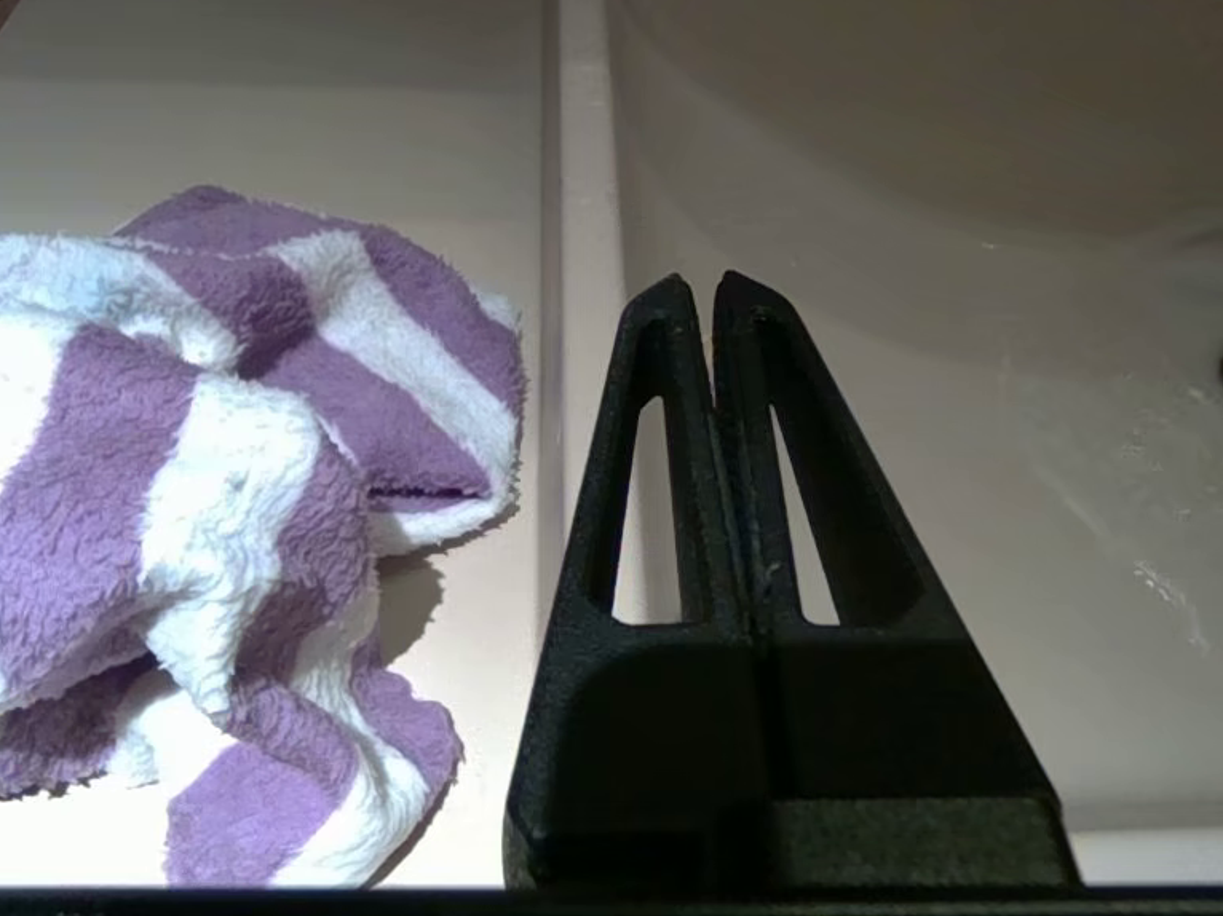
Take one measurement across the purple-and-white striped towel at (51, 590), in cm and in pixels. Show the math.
Physical size ≈ 12.5 cm
Endpoints: (47, 792), (59, 237)
Apparent size = √((59 - 47)² + (792 - 237)²) = 555 px
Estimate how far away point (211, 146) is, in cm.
36.8
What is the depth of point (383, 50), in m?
0.417
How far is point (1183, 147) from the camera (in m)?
0.441
